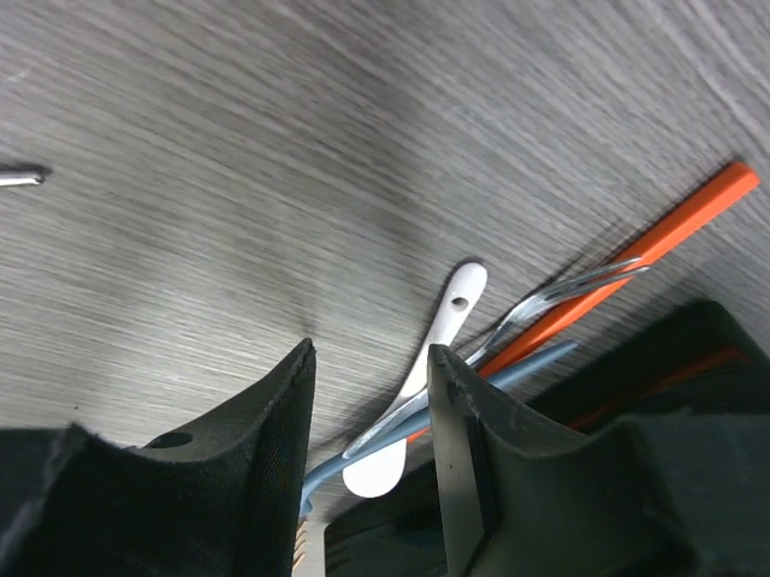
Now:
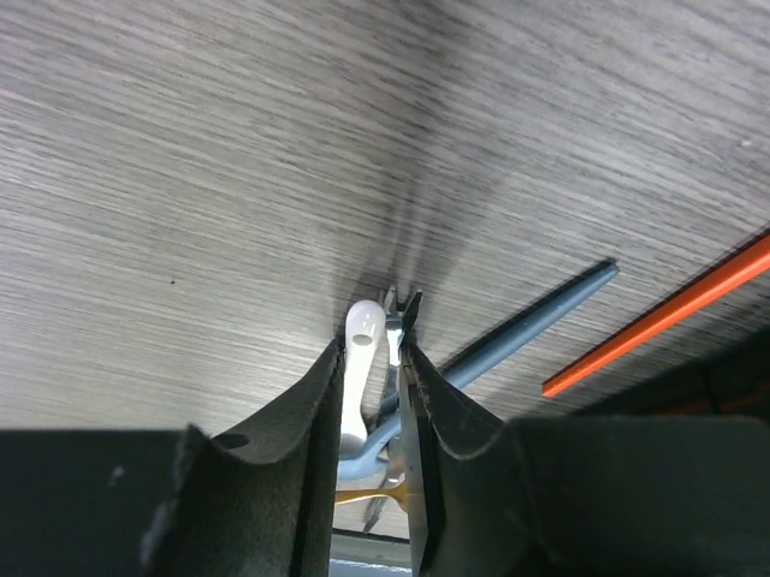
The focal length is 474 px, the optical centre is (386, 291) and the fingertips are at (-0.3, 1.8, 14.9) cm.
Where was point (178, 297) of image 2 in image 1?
[76, 418]
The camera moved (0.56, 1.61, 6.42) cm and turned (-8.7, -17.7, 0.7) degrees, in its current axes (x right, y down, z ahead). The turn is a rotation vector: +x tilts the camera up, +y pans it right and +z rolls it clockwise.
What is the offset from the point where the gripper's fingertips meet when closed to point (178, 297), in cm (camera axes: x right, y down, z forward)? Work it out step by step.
Same point in image 1: (76, 418)
Lens distortion: small
Without the rotation = (76, 418) rotated by (8.7, 17.7, -0.7) degrees = (261, 334)
Shift in x = 261 - 178 = 83 px
Pixels from centre = 261 - 386 = -125 px
Depth = (focal length × move right - pixels from centre × move ahead) / shift = (474 × 0.56 - (-125) × 6.42) / 83 = (265.44 - (-802.5)) / 83 = 1067.94 / 83 = 12.9 cm
Right of the camera = (x - centre x) × depth / focal length = (178 - 386) × 12.9 / 474 = -5.7 cm
Down from the camera = (y - centre y) × depth / focal length = (297 - 291) × 12.9 / 474 = 0.2 cm
From the fingertips = (right, down, depth) - fingertips = (-5.7, 0.2, 12.9) - (-0.3, 1.8, 14.9) = (-5.4, -1.6, -2.0) cm
If I closed now, would that point be between the fingertips? no
